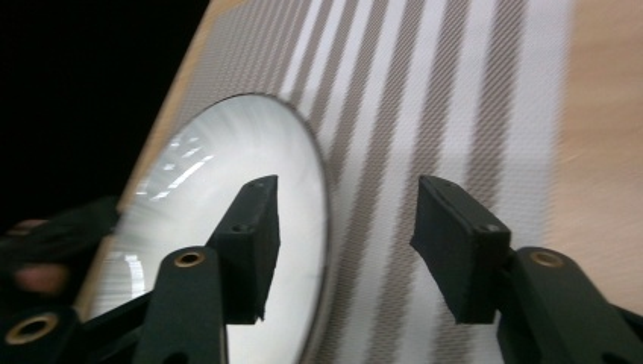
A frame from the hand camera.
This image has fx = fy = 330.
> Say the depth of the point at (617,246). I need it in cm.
9.0 centimeters
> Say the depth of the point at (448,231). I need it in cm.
7.9 centimeters
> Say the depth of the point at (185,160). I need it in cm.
20.7 centimeters
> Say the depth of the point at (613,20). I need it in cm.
11.2 centimeters
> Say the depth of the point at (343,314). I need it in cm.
12.8 centimeters
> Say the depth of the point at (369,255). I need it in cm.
13.2 centimeters
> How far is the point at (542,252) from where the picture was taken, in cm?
6.8 centimeters
